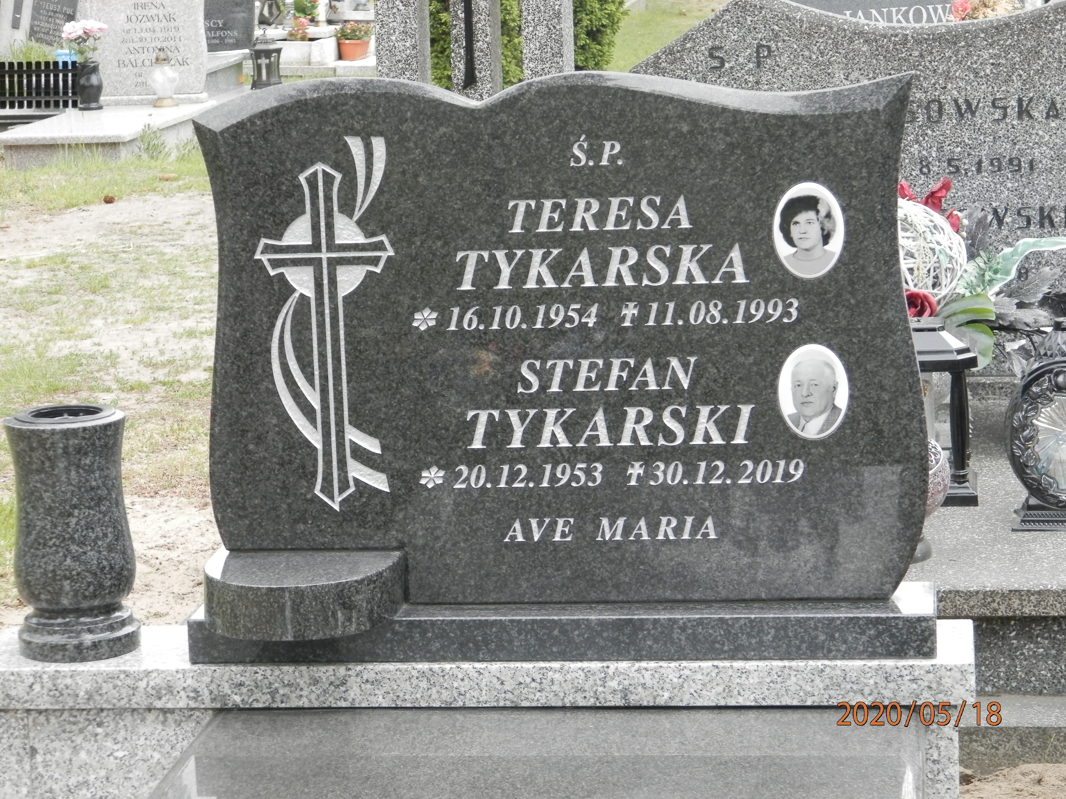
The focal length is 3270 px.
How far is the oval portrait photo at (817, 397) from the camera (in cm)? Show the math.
Endpoints: (813, 344), (813, 439)
Physical size ≈ 11.9 cm
Size in pixels = 439 - 344 = 95 px
Depth = focal length * physical size / size in pixels = 3270 * 11.9 / 95 = 409.6 cm
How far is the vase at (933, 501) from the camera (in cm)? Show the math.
Endpoints: (934, 439), (917, 563)
Physical size ≈ 20.2 cm
Size in pixels = sqrt((934 - 917)^2 + (563 - 439)^2) = 125 px
Depth = focal length * physical size / size in pixels = 3270 * 20.2 / 125 = 528.4 cm
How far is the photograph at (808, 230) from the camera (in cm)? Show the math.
Endpoints: (807, 182), (807, 278)
Physical size ≈ 11.9 cm
Size in pixels = 278 - 182 = 96 px
Depth = focal length * physical size / size in pixels = 3270 * 11.9 / 96 = 405.3 cm
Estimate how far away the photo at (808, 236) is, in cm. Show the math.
Endpoints: (808, 182), (808, 278)
Physical size ≈ 11.9 cm
Size in pixels = 278 - 182 = 96 px
Depth = focal length * physical size / size in pixels = 3270 * 11.9 / 96 = 405.3 cm
